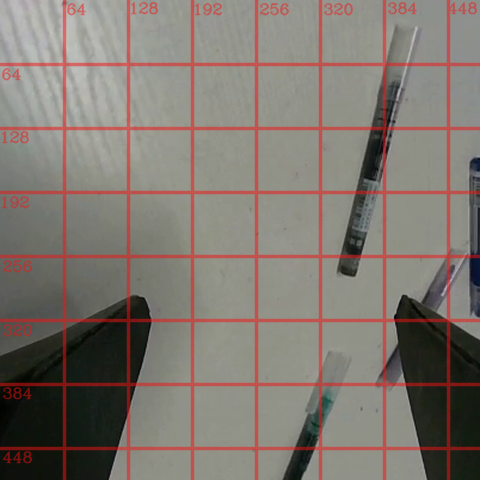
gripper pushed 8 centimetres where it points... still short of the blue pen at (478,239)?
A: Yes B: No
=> A
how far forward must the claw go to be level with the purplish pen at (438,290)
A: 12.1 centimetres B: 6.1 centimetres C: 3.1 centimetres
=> A
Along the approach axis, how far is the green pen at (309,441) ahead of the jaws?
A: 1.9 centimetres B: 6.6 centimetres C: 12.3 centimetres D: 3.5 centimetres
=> A
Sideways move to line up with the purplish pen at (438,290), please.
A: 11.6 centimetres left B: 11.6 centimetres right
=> B
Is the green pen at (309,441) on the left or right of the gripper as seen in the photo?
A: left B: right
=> B
